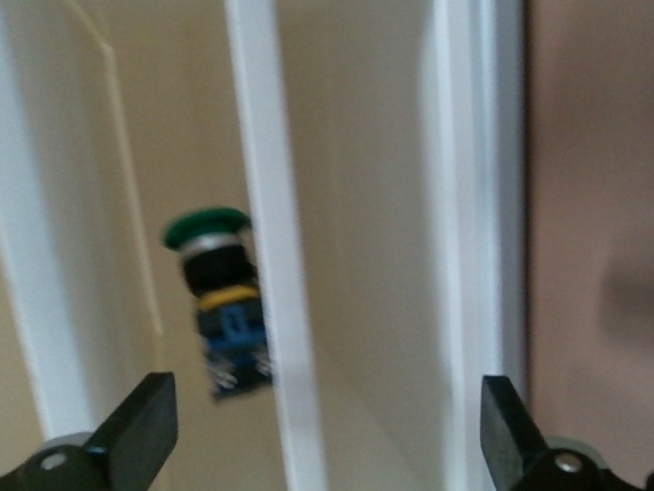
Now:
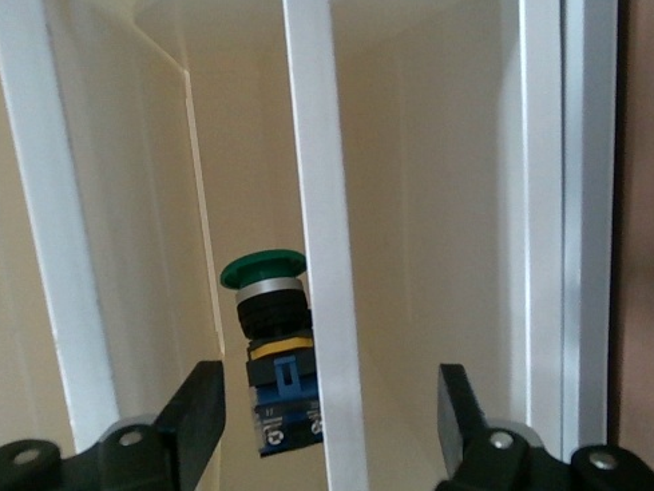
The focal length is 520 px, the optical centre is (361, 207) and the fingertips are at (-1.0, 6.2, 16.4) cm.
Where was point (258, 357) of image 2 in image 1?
[205, 308]
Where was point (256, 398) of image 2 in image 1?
[205, 345]
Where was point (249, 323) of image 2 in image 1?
[195, 278]
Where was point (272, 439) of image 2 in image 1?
[225, 384]
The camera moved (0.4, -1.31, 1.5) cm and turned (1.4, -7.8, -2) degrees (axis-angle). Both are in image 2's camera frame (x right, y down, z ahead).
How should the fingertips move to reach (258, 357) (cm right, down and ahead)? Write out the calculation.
In image 1: (205, 308)
Lens distortion: small
Without the rotation = (205, 308) rotated by (-1.4, 7.8, 2) degrees = (275, 314)
Shift in y = 314 − 357 = -43 px
Pixels from centre = 314 − 207 = 107 px
Depth = (focal length × move down − pixels from centre × move ahead) / shift = (520 × (-1.31) − 107 × 1.5) / (-43) = (-681.2 − 160.5) / (-43) = -841.7 / (-43) = 19.6 cm
Right of the camera = (x − centre x) × depth / focal length = (258 − 361) × 19.6 / 520 = -3.9 cm
Down from the camera = (y − centre y) × depth / focal length = (357 − 207) × 19.6 / 520 = 5.7 cm
Offset = (right, down, depth) − fingertips = (-3.9, 5.7, 19.6) − (-1.0, 6.2, 16.4) = (-2.9, -0.5, 3.2) cm
Would closing now pinch that exact spot? no
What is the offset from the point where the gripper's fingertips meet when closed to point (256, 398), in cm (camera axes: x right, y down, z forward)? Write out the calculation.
In image 1: (205, 345)
Lens distortion: small
Without the rotation = (205, 345) rotated by (-1.4, 7.8, 2) degrees = (274, 350)
Shift in y = 350 − 398 = -48 px
Pixels from centre = 350 − 207 = 143 px
Depth = (focal length × move down − pixels from centre × move ahead) / shift = (520 × (-1.31) − 143 × 1.5) / (-48) = (-681.2 − 214.5) / (-48) = -895.7 / (-48) = 18.7 cm
Right of the camera = (x − centre x) × depth / focal length = (256 − 361) × 18.7 / 520 = -3.8 cm
Down from the camera = (y − centre y) × depth / focal length = (398 − 207) × 18.7 / 520 = 6.9 cm
Offset = (right, down, depth) − fingertips = (-3.8, 6.9, 18.7) − (-1.0, 6.2, 16.4) = (-2.8, 0.7, 2.3) cm
Would closing now pinch that exact spot? no
